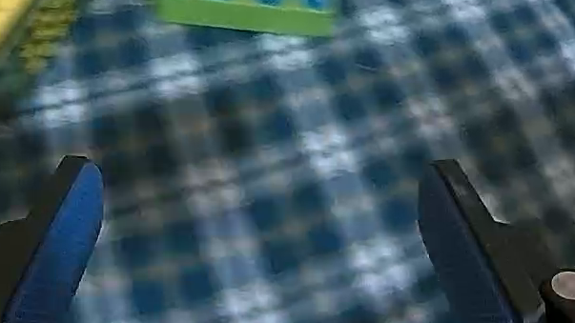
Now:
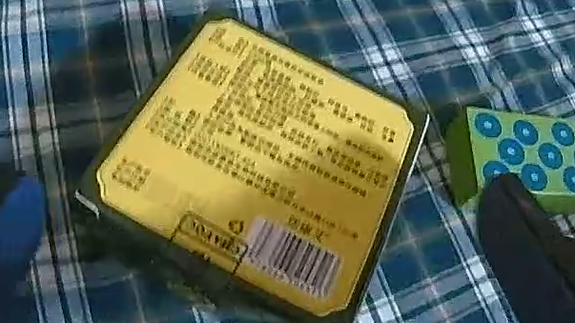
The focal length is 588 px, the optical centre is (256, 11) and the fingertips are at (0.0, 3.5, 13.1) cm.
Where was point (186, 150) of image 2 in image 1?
out of view
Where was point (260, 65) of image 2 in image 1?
out of view
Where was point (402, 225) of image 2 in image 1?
[99, 29]
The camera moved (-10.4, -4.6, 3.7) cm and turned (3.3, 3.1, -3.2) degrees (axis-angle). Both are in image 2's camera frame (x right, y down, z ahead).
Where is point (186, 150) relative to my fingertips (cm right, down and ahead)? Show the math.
In image 1: out of view, so can't triangulate
Estimated depth ≈ 12.4 cm
Right of the camera = (x - centre x) * depth / focal length = (186 - 256) * 12.4 / 588 = -1.5 cm
Down from the camera = (y - centre y) * depth / focal length = (150 - 11) * 12.4 / 588 = 2.9 cm
Offset = (right, down, depth) - fingertips = (-1.5, 2.9, 12.4) - (0.0, 3.5, 13.1) = (-1.5, -0.6, -0.7) cm
Is that point where the fingertips would close? yes
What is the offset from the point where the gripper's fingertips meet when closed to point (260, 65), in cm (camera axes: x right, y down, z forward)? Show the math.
In image 1: out of view, so can't triangulate
Estimated depth ≈ 14.3 cm
Right of the camera = (x - centre x) * depth / focal length = (260 - 256) * 14.3 / 588 = 0.1 cm
Down from the camera = (y - centre y) * depth / focal length = (65 - 11) * 14.3 / 588 = 1.3 cm
Offset = (right, down, depth) - fingertips = (0.1, 1.3, 14.3) - (0.0, 3.5, 13.1) = (0.1, -2.2, 1.2) cm
Is that point where the fingertips would close? no
